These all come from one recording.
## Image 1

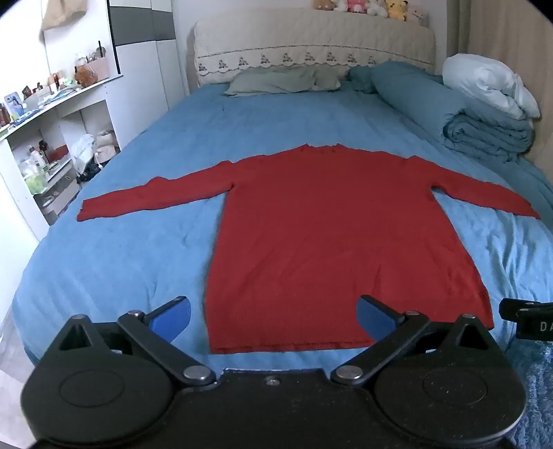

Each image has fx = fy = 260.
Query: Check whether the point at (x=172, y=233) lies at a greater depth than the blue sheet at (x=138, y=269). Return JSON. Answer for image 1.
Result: {"answer": true}
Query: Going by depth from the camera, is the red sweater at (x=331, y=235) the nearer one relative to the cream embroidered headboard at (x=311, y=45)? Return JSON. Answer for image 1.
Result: {"answer": true}
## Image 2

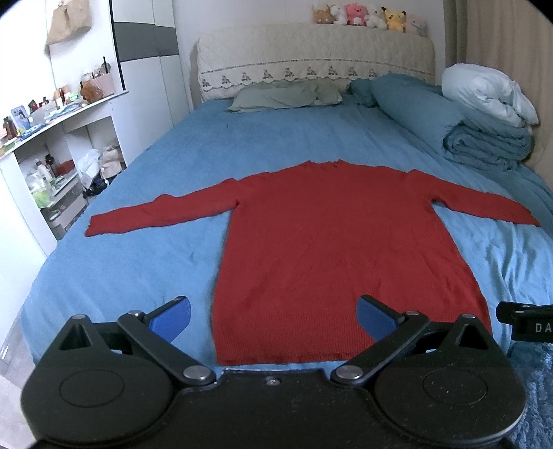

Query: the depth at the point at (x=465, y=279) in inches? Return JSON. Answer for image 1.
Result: {"answer_in": 12.7}
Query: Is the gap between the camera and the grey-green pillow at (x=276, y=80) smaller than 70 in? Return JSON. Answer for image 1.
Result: {"answer": true}
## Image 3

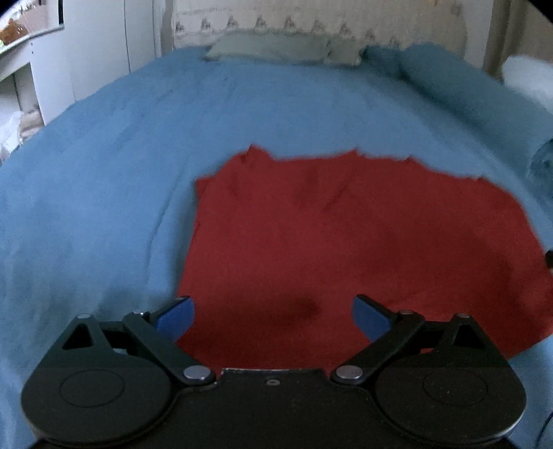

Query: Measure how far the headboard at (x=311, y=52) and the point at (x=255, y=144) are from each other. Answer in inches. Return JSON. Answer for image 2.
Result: {"answer_in": 45.2}
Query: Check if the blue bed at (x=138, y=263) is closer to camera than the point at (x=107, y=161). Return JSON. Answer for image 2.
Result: {"answer": true}
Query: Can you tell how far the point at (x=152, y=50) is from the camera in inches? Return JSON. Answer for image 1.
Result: {"answer_in": 43.7}
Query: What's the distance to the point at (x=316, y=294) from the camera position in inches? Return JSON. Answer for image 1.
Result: {"answer_in": 13.3}
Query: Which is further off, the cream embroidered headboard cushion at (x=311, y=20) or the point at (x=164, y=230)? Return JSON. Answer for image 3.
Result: {"answer": "cream embroidered headboard cushion at (x=311, y=20)"}
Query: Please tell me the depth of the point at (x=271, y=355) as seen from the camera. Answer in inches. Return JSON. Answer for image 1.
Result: {"answer_in": 11.0}
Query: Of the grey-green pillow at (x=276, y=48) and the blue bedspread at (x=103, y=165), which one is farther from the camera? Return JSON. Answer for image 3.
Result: {"answer": "grey-green pillow"}
